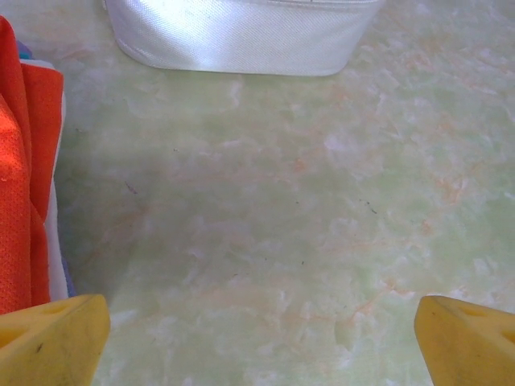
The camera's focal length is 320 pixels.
Prompt: Before grasping the cloth at pixel <30, 88>, should you move the gripper right? (yes/no)
Response: No.

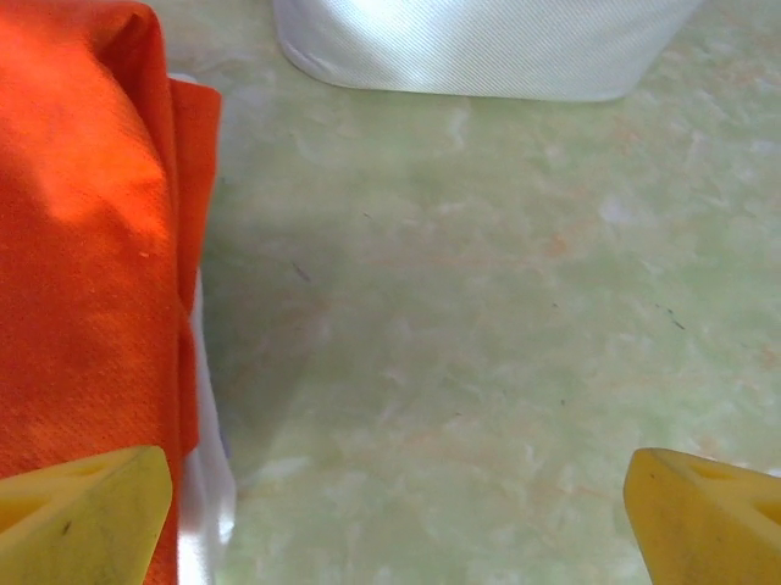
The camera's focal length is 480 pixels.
Prompt: Before grasping the cloth at pixel <106, 140>, should you move the gripper right? (yes/no)
Response: No.

